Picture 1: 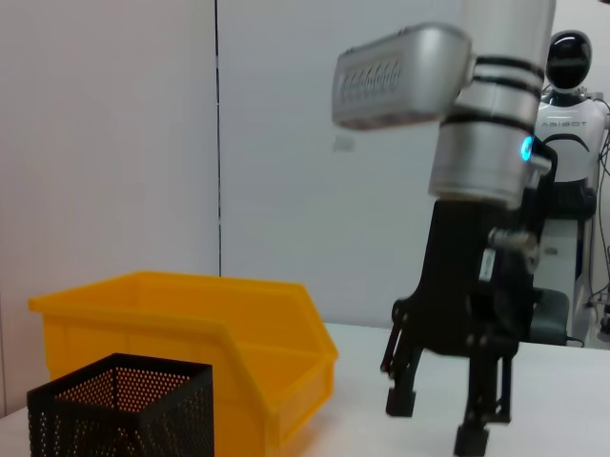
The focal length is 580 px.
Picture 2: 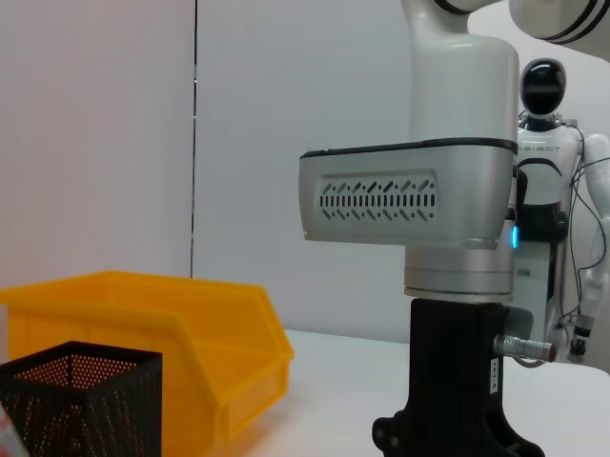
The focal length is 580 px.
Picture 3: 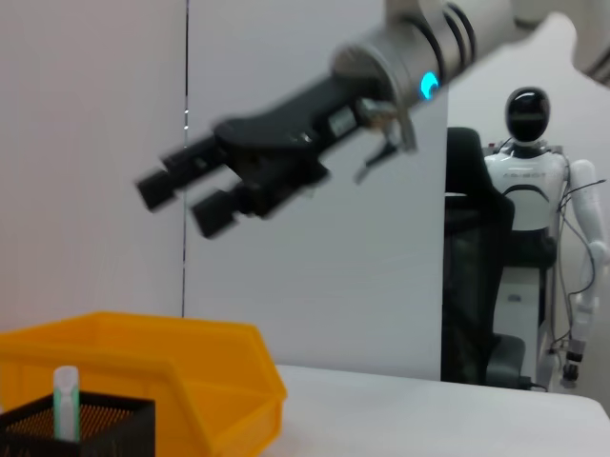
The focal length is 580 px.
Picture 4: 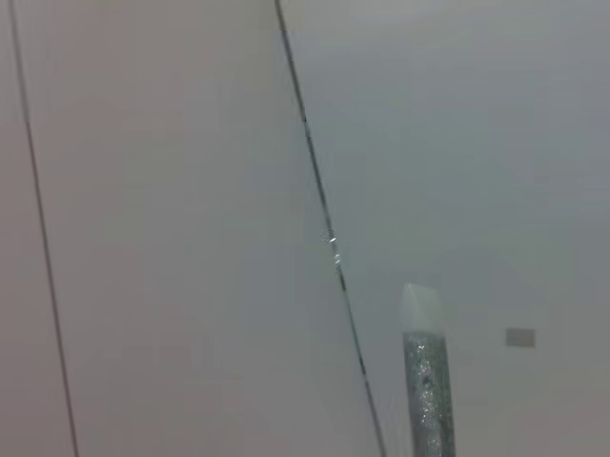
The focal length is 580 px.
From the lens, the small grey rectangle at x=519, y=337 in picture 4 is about 63.9 cm away.
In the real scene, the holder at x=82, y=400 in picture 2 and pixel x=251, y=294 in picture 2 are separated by 25.2 cm, point to point.
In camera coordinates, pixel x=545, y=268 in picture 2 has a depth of 237.2 cm.
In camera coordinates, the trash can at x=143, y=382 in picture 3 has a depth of 43.0 cm.
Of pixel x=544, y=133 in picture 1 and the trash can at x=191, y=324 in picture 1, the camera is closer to the trash can at x=191, y=324 in picture 1.
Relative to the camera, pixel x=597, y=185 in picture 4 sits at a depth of 60.4 cm.
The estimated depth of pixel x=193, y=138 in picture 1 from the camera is 82.0 cm.
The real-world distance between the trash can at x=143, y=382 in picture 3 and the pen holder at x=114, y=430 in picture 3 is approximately 11.2 cm.
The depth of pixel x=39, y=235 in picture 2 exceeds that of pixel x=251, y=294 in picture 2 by 8.8 cm.
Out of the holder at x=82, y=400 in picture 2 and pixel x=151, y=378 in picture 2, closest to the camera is the holder at x=82, y=400 in picture 2.
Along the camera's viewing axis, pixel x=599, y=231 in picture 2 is 221.0 cm out.
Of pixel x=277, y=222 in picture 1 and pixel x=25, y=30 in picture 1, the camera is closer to pixel x=25, y=30 in picture 1.
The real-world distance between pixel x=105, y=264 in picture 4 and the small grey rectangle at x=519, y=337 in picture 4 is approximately 44.1 cm.
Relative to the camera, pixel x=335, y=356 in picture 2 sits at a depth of 74.6 cm.
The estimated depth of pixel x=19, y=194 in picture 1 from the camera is 54.5 cm.
